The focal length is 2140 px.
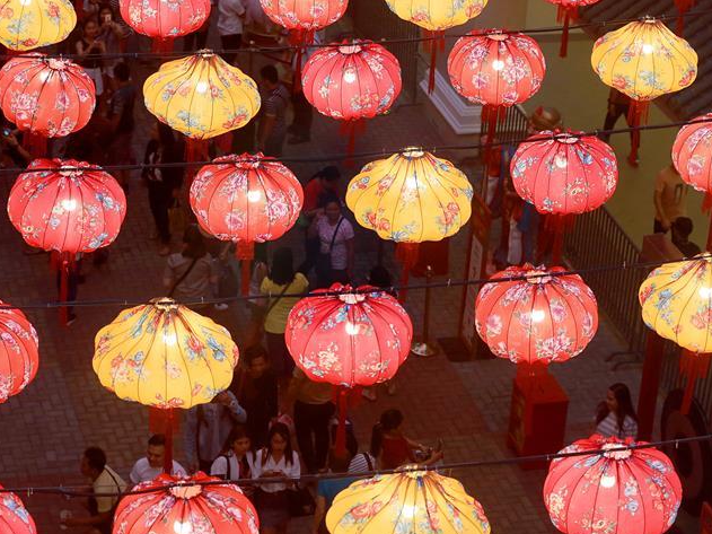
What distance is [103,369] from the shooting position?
1540 cm

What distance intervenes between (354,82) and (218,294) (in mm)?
3130

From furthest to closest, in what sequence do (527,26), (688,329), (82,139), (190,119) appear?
(527,26), (82,139), (190,119), (688,329)

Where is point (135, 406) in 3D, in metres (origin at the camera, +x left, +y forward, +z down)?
(2.10, 20.45, 1.34)

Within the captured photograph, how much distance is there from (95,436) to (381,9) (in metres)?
9.19

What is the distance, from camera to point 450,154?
25.2m

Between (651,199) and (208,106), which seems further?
(651,199)

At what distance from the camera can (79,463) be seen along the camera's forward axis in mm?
19487

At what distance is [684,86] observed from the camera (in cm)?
1950

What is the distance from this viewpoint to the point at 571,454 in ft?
42.4

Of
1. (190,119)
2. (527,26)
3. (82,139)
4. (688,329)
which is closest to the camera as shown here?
(688,329)

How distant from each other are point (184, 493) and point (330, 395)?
17.9 ft

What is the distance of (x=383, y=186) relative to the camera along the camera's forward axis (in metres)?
17.3

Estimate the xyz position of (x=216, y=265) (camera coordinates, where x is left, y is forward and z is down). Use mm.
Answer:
(1394, 21314, -11)

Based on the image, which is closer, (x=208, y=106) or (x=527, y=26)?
(x=208, y=106)

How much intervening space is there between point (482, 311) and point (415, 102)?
10.9 metres

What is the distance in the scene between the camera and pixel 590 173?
1765 cm

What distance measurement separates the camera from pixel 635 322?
71.3ft

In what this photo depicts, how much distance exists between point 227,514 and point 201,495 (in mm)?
209

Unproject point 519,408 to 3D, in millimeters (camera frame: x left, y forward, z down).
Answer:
(-1517, 19841, 1308)

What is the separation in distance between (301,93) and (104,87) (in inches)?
107

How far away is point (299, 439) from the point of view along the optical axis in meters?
19.2

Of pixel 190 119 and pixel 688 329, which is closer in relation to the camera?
pixel 688 329
